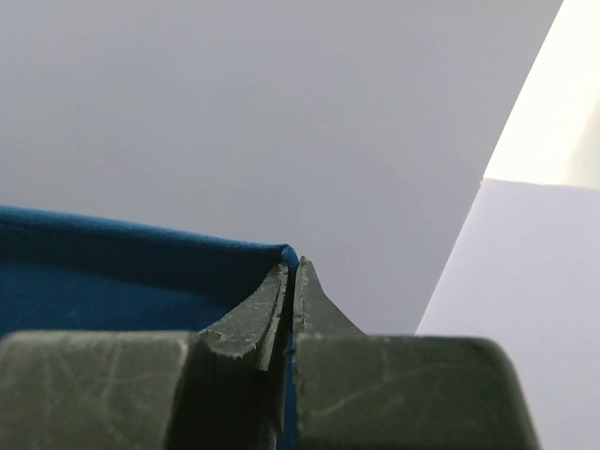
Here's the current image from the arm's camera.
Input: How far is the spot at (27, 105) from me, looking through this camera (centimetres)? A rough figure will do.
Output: Roughly 53 centimetres.
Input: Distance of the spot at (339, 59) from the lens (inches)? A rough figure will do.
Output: That's 20 inches.
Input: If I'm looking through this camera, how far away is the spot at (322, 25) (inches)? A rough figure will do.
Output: 20 inches from the camera.
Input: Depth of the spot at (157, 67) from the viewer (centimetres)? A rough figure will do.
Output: The spot at (157, 67) sits about 51 centimetres away.
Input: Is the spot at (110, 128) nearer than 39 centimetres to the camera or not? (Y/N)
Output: N.
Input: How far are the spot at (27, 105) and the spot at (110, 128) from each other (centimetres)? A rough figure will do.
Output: Roughly 12 centimetres.
